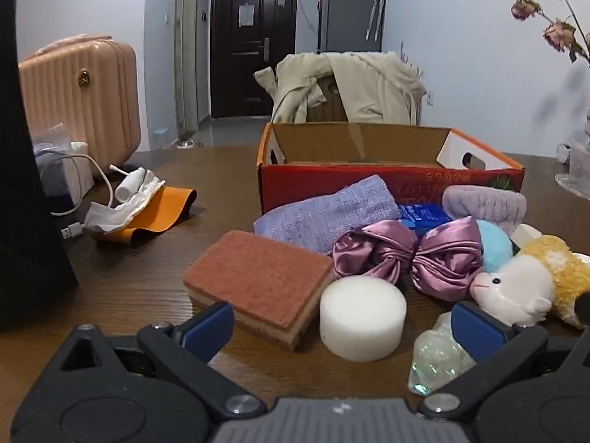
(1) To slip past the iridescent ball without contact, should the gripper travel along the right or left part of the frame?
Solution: left
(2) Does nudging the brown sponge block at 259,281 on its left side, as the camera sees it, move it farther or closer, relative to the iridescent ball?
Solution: closer
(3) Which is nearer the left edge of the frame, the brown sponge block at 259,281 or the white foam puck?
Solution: the brown sponge block
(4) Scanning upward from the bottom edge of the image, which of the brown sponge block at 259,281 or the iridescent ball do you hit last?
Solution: the brown sponge block
